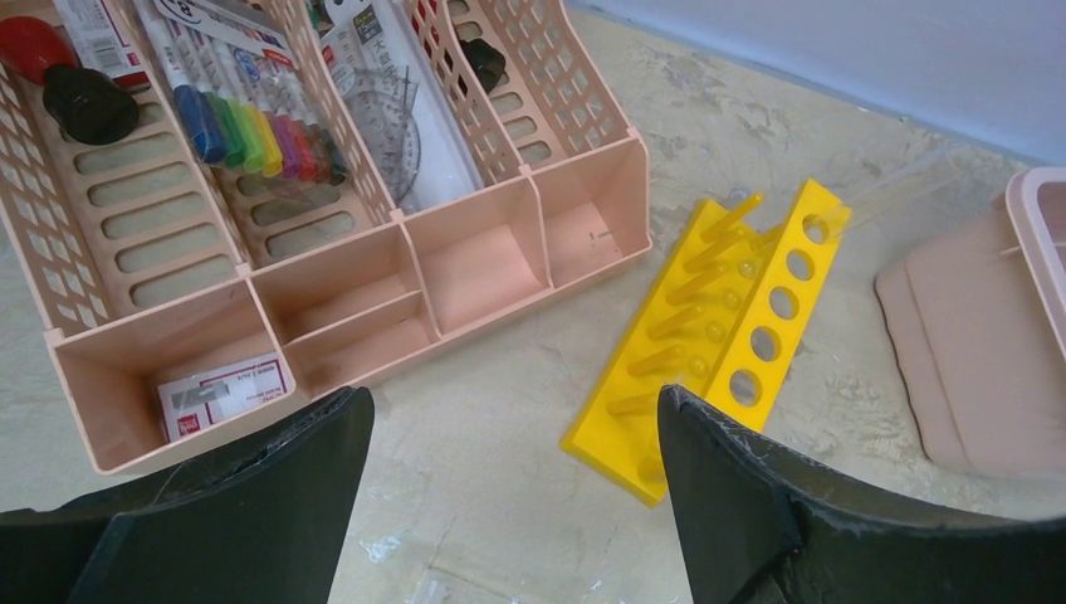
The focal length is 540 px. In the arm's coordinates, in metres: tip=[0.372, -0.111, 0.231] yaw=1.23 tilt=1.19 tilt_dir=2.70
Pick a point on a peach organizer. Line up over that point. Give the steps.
Peach organizer: pixel (197, 271)
Spot straight below the gripper: (442, 456)
Gap right in the picture ≈ -0.161 m
Gap up in the picture ≈ 0.109 m
Picture right, in the arm's axes = (cos(yaw), sin(yaw)) = (cos(1.23), sin(1.23)) = (0.334, 0.942)
Picture up, in the arm's axes = (-sin(yaw), cos(yaw)) = (-0.942, 0.334)
Move = gap right · picture right + gap up · picture up = -0.161 · (0.334, 0.942) + 0.109 · (-0.942, 0.334) = (-0.156, -0.115) m
New position = tip + move = (0.372, -0.111) + (-0.156, -0.115) = (0.216, -0.226) m
Distance to move = √((-0.156)² + (-0.115)²) = 0.194 m
Lined up before moving (within 0.02 m)? 0.194 ≥ 0.02, so no
